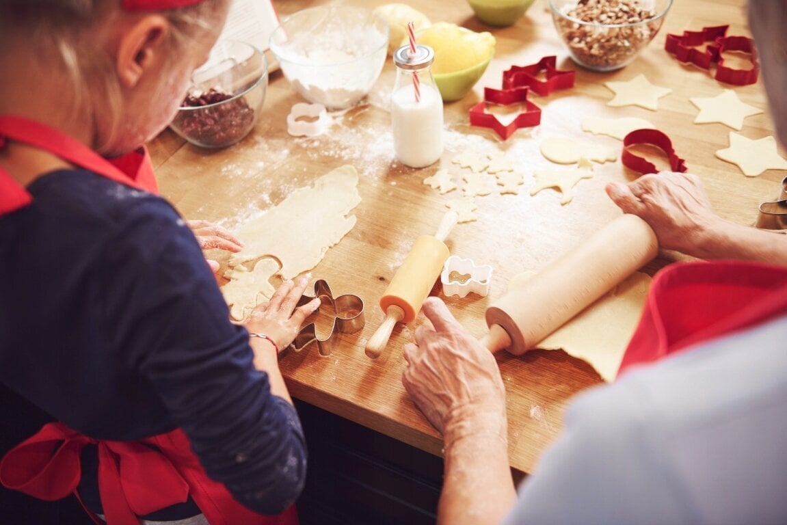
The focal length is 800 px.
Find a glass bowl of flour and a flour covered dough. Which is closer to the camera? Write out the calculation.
Glass bowl of flour: pixel (331, 53), depth ≈ 124.6 cm
Flour covered dough: pixel (291, 238), depth ≈ 102.0 cm
Depths: 102.0 < 124.6
Closer to the camera: flour covered dough
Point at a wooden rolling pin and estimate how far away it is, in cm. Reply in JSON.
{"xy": [569, 285], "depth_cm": 88.2}
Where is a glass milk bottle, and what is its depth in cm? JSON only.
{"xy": [416, 109], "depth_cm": 103.8}
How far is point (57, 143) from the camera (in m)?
0.641
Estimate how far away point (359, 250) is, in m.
0.999
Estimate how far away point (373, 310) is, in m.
0.933
